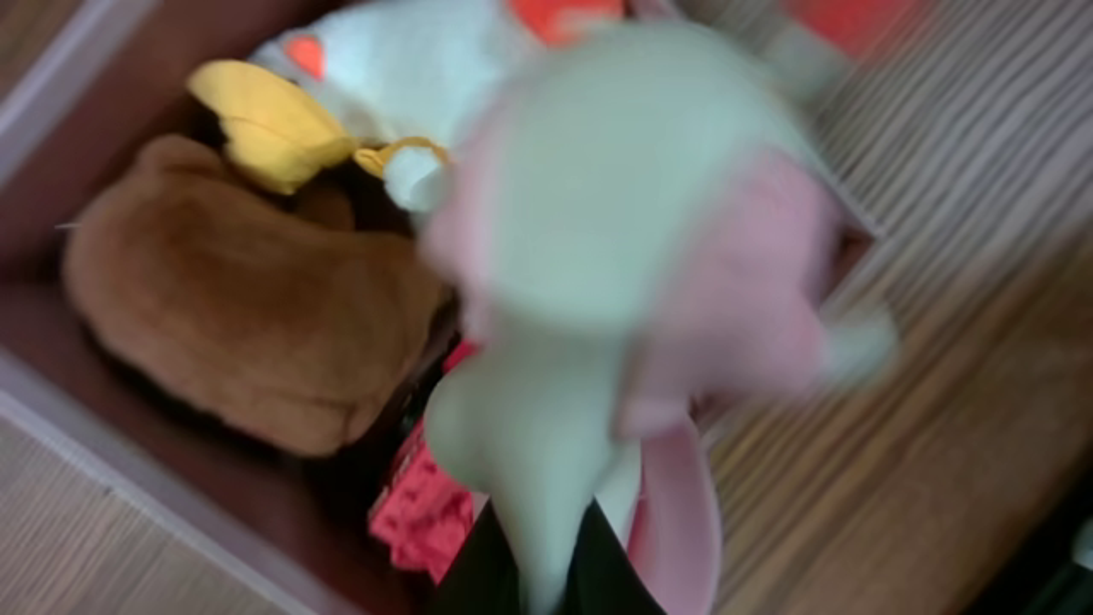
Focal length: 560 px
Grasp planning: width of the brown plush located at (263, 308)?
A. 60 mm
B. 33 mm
A
